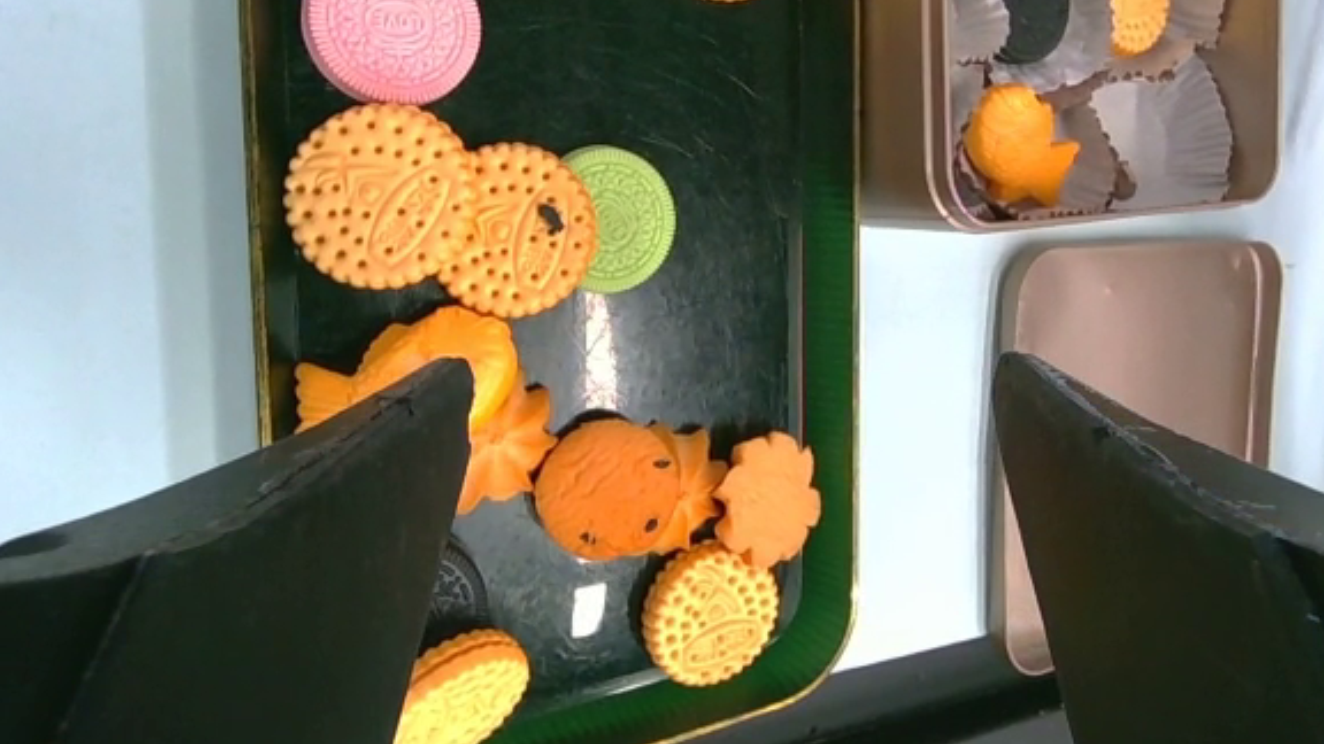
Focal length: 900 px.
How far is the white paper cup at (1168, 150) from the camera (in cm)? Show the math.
Real span ≈ 5.5 cm
Edges: (1154, 82), (1180, 206)
Span in the image = √((1180 − 1154)² + (206 − 82)²) = 127 px
Distance from the camera = focal length × real span / span in the image = 900 × 5.5 / 127 = 39.0 cm
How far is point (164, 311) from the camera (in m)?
0.226
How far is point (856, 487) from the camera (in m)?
0.310
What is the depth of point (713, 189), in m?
0.299
